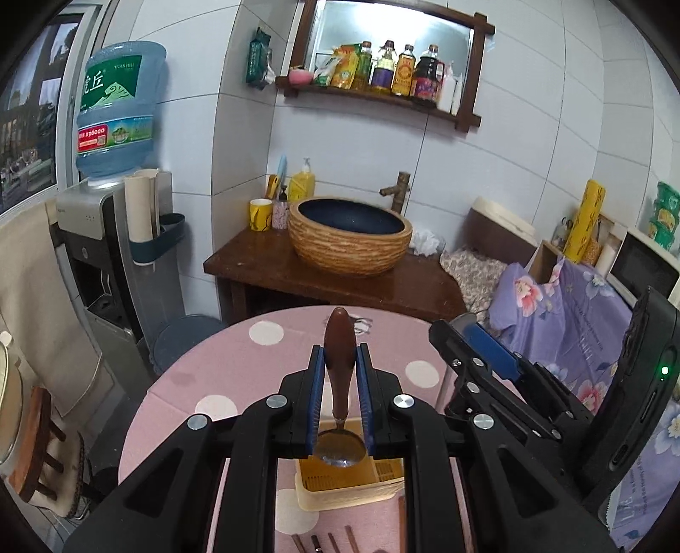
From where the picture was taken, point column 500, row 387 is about 0.099 m away.
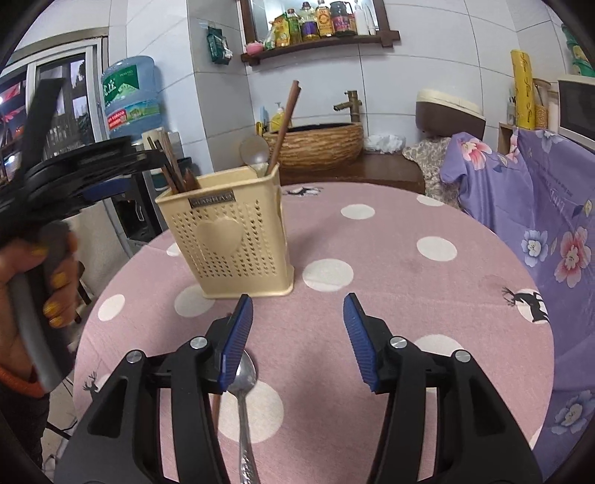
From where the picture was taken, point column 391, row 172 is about 0.666 m away.
